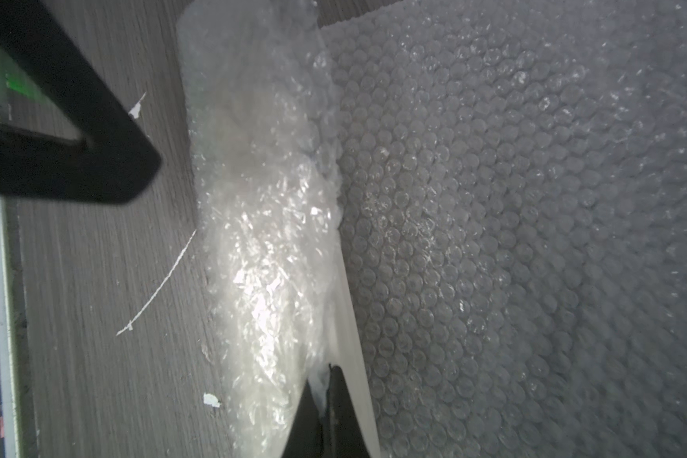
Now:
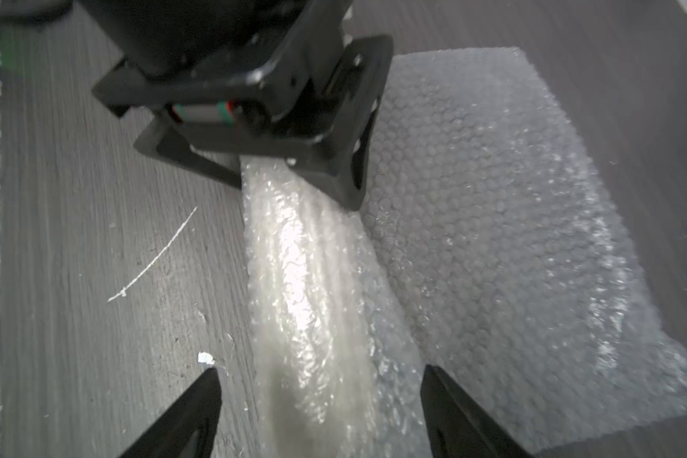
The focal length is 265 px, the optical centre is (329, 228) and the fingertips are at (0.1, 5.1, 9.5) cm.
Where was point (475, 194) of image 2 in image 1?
[547, 183]
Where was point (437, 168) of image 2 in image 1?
[489, 150]
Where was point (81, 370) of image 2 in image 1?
[98, 403]
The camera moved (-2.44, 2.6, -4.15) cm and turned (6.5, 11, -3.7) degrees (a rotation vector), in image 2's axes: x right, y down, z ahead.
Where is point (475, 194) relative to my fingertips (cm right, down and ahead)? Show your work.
Same point in image 1: (547, 183)
Lens distortion: small
Corrected for the turn = (547, 183) rotated by (-6.5, -11, 3.7) degrees = (472, 228)
Shift in y = 228 − 194 = 34 px
Pixels from centre = 228 − 228 = 0 px
Depth = (focal length × move down − pixels from centre × move ahead) / shift = (265 × 2.6 − 0 × (-4.15)) / 34 = (689 − 0) / 34 = 689 / 34 = 20.3 cm
Right of the camera ≈ 11.2 cm
Down from the camera ≈ -2.4 cm
From the fingertips = (right, down, depth) − fingertips = (11.2, -2.4, 20.3) − (0.1, 5.1, 9.5) = (11.1, -7.5, 10.8) cm
If I closed now, would that point be between the fingertips? no
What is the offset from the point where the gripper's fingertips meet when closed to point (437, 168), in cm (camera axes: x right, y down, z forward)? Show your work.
Same point in image 1: (489, 150)
Lens distortion: small
Corrected for the turn = (489, 150) rotated by (-6.5, -11, 3.7) degrees = (427, 195)
Shift in y = 195 − 168 = 27 px
Pixels from centre = 195 − 228 = -33 px
Depth = (focal length × move down − pixels from centre × move ahead) / shift = (265 × 2.6 − (-33) × (-4.15)) / 27 = (689 − 136.95) / 27 = 552.05 / 27 = 20.4 cm
Right of the camera ≈ 8.4 cm
Down from the camera ≈ -4.3 cm
From the fingertips = (right, down, depth) − fingertips = (8.4, -4.3, 20.4) − (0.1, 5.1, 9.5) = (8.3, -9.4, 10.9) cm
If I closed now, would that point be between the fingertips? no
